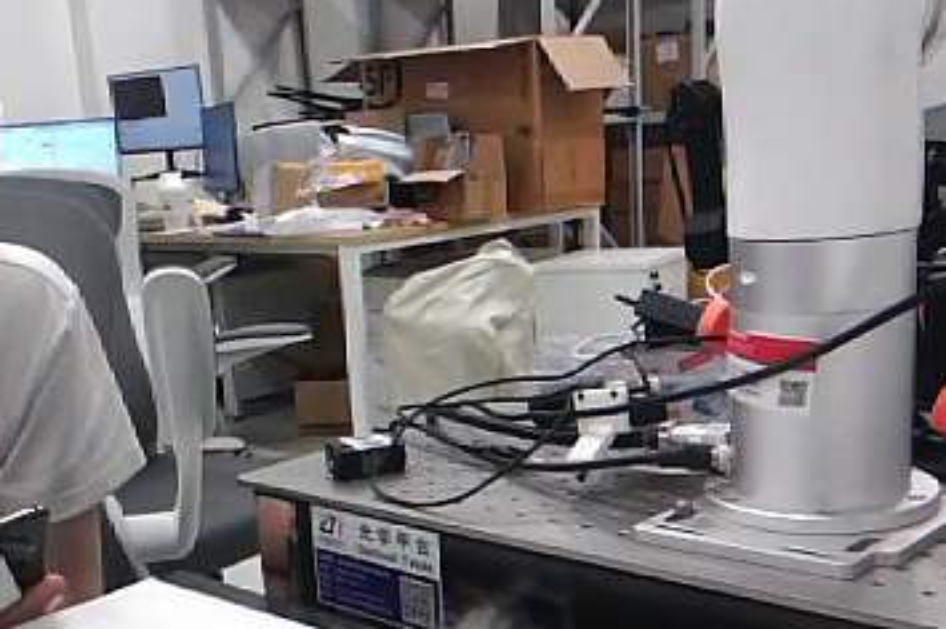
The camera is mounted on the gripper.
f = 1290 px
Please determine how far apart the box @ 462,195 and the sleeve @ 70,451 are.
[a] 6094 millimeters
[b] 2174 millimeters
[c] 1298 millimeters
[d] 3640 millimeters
[b] 2174 millimeters

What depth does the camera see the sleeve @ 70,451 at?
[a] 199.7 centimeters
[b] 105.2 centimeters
[b] 105.2 centimeters

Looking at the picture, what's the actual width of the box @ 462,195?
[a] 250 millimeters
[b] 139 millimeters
[a] 250 millimeters

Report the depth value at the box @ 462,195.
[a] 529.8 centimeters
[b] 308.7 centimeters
[b] 308.7 centimeters

